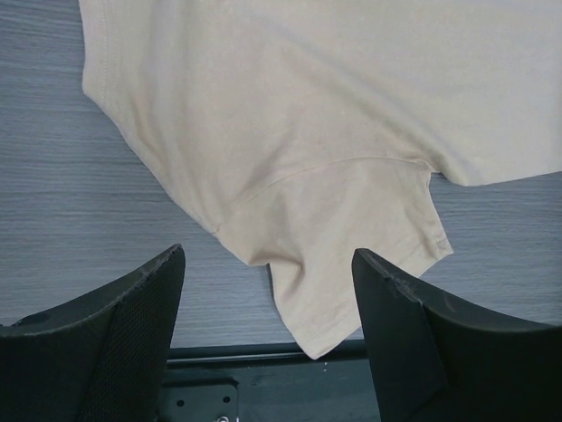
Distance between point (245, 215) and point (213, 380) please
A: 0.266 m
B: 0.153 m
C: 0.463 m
B: 0.153 m

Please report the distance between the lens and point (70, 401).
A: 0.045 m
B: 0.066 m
B: 0.066 m

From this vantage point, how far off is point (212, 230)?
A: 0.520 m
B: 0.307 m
B: 0.307 m

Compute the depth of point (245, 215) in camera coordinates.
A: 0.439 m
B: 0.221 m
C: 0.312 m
C: 0.312 m

